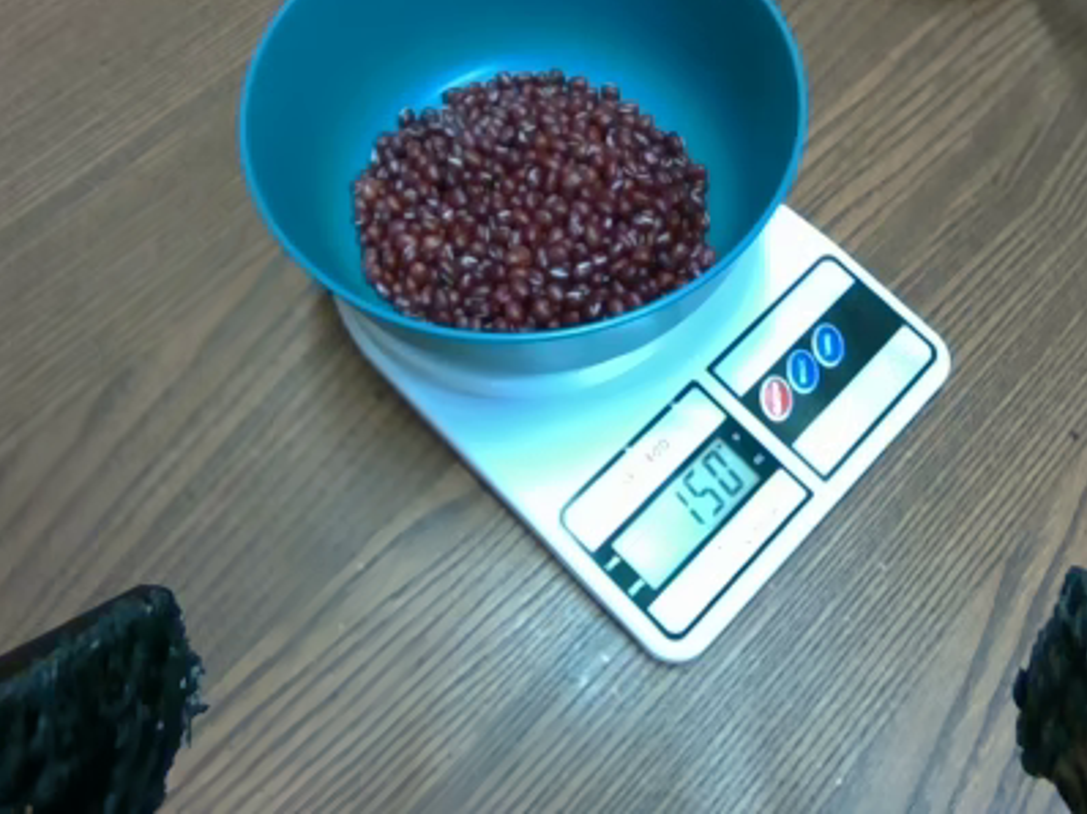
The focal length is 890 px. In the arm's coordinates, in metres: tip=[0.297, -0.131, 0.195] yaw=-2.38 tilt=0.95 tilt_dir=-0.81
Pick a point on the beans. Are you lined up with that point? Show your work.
Beans: at (533, 200)
Where the gripper would land, going straight down: (624, 743)
Gap right in the picture ≈ -0.031 m
Gap up in the picture ≈ 0.161 m
Picture right, in the arm's axes = (cos(yaw), sin(yaw)) = (cos(-2.38), sin(-2.38)) = (-0.724, -0.690)
Picture up, in the arm's axes = (-sin(yaw), cos(yaw)) = (0.690, -0.724)
Move = gap right × picture right + gap up × picture up = -0.031 × (-0.724, -0.690) + 0.161 × (0.690, -0.724) = (0.134, -0.095) m
Goal = tip + move = (0.297, -0.131) + (0.134, -0.095) = (0.431, -0.226) m
Length of the move = √(0.134² + (-0.095)²) = 0.164 m
Lined up (within 0.02 m)? 0.164 ≥ 0.02, so no
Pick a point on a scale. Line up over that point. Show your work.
Scale: at (845, 364)
Where the gripper would land, going straight down: (624, 743)
Gap right in the picture ≈ 0.078 m
Gap up in the picture ≈ 0.122 m
Picture right, in the arm's axes = (cos(yaw), sin(yaw)) = (cos(-2.38), sin(-2.38)) = (-0.724, -0.690)
Picture up, in the arm's axes = (-sin(yaw), cos(yaw)) = (0.690, -0.724)
Move = gap right × picture right + gap up × picture up = 0.078 × (-0.724, -0.690) + 0.122 × (0.690, -0.724) = (0.028, -0.142) m
Goal = tip + move = (0.297, -0.131) + (0.028, -0.142) = (0.325, -0.273) m
Length of the move = √(0.028² + (-0.142)²) = 0.145 m
Already lined up (within 0.02 m)? 0.145 ≥ 0.02, so no
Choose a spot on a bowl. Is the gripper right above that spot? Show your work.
Bowl: at (340, 77)
Where the gripper would land, going straight down: (624, 743)
Gap right in the picture ≈ -0.098 m
Gap up in the picture ≈ 0.201 m
Picture right, in the arm's axes = (cos(yaw), sin(yaw)) = (cos(-2.38), sin(-2.38)) = (-0.724, -0.690)
Picture up, in the arm's axes = (-sin(yaw), cos(yaw)) = (0.690, -0.724)
Move = gap right × picture right + gap up × picture up = -0.098 × (-0.724, -0.690) + 0.201 × (0.690, -0.724) = (0.210, -0.078) m
Goal = tip + move = (0.297, -0.131) + (0.210, -0.078) = (0.507, -0.209) m
Length of the move = √(0.210² + (-0.078)²) = 0.224 m
Lined up (within 0.02 m)? 0.224 ≥ 0.02, so no
